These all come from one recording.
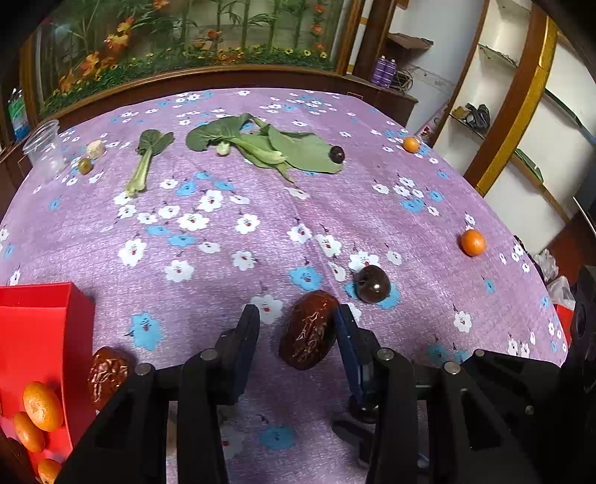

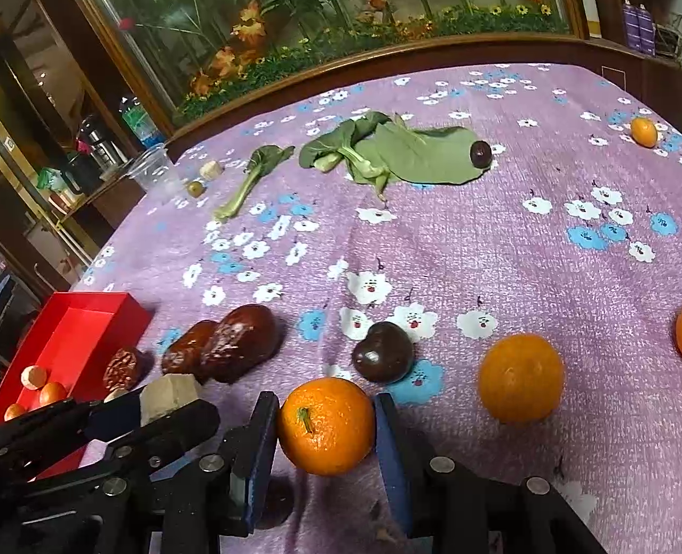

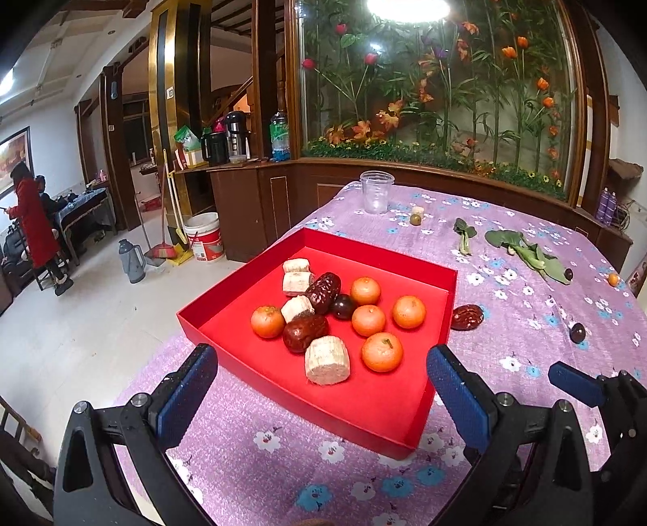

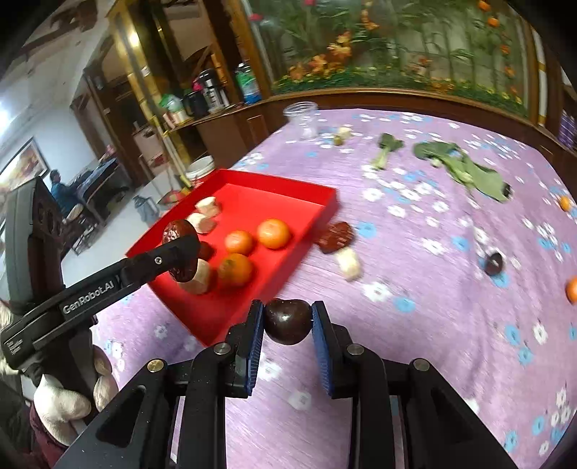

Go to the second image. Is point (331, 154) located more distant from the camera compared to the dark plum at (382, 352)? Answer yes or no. Yes.
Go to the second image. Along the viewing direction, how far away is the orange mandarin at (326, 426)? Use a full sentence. From the lens, the orange mandarin at (326, 426) is about 10cm away.
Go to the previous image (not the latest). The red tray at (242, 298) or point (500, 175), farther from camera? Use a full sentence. From the camera's viewpoint, the farther of the red tray at (242, 298) and point (500, 175) is point (500, 175).
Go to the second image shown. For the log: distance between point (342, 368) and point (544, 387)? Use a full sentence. The Euclidean distance from point (342, 368) to point (544, 387) measures 10cm.
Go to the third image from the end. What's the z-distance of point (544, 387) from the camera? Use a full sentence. The camera is separated from point (544, 387) by 10cm.
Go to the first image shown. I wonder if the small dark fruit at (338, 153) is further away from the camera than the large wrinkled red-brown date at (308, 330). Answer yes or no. Yes.
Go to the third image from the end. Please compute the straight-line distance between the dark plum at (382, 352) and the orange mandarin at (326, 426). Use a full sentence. The vector from the dark plum at (382, 352) to the orange mandarin at (326, 426) has a length of 5cm.
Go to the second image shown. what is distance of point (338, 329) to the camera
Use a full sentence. The z-distance from the camera to point (338, 329) is 18cm.
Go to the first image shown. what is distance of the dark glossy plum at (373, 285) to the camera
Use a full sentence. The range from the camera to the dark glossy plum at (373, 285) is 16cm.
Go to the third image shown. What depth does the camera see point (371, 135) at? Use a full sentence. The scene depth at point (371, 135) is 125cm.
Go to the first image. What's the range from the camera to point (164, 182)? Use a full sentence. Relative to the camera, point (164, 182) sits at a depth of 21cm.
